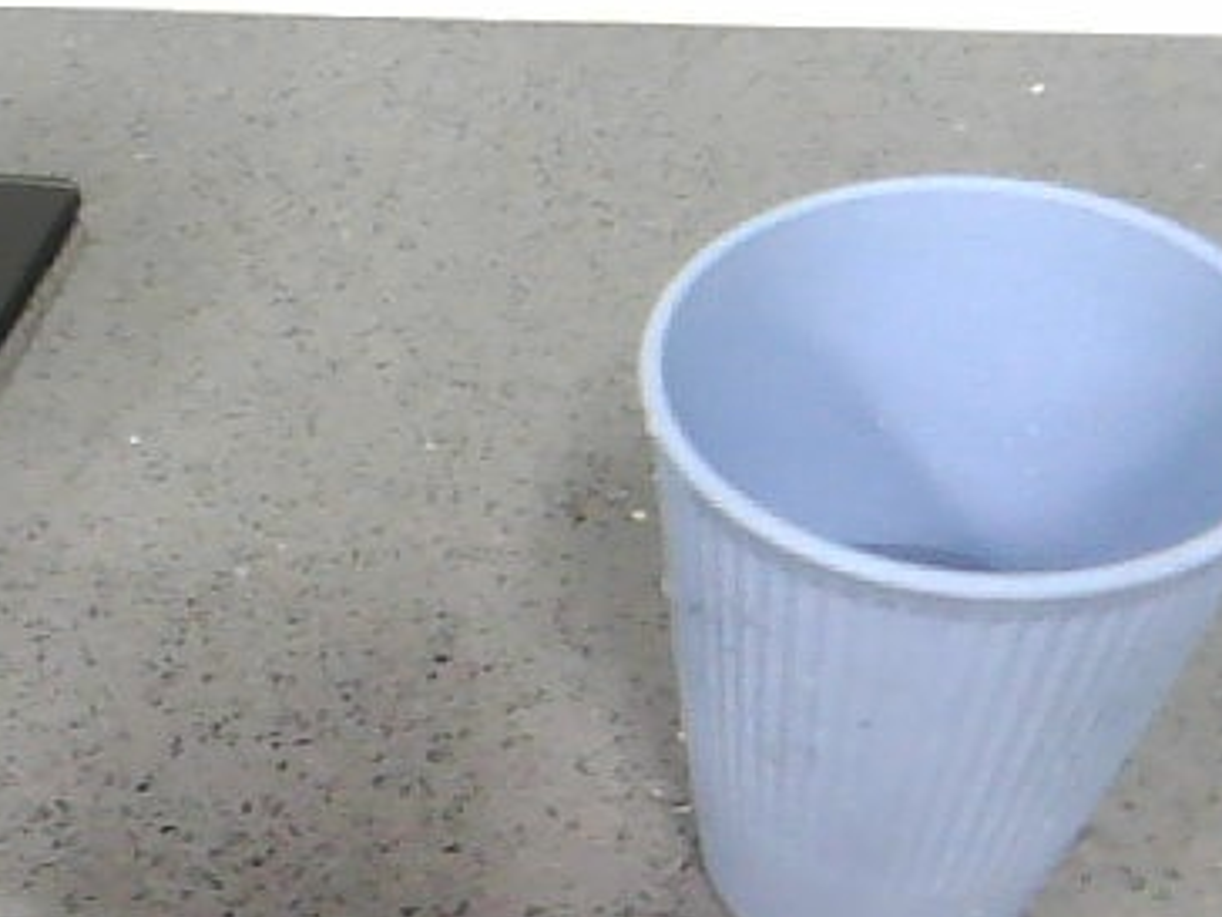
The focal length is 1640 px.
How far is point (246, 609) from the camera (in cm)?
34.2
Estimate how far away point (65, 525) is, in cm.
36.4
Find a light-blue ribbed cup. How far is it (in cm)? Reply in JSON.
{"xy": [971, 599], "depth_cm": 18.5}
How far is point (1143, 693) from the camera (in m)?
0.209
